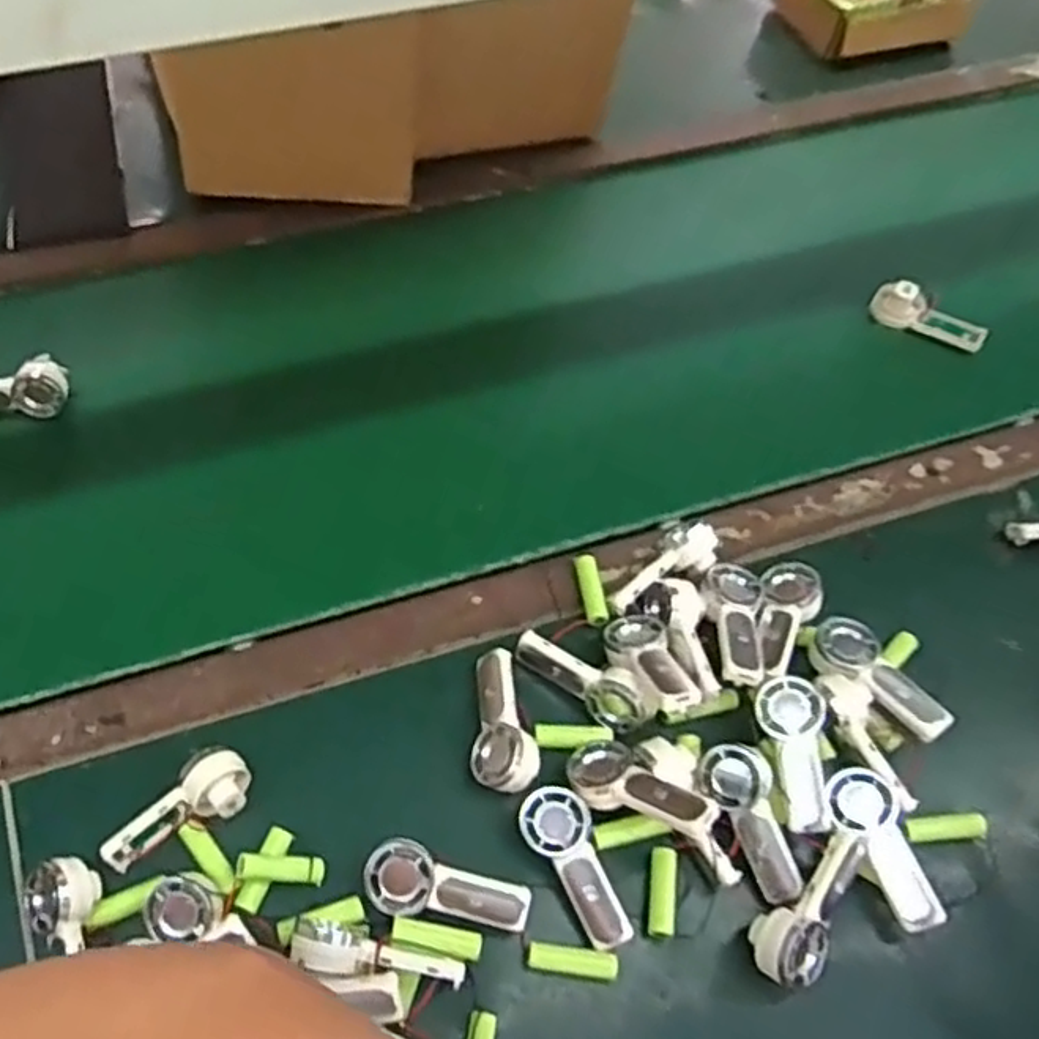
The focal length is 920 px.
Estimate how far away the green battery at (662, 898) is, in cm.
54.1
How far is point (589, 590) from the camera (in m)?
0.63
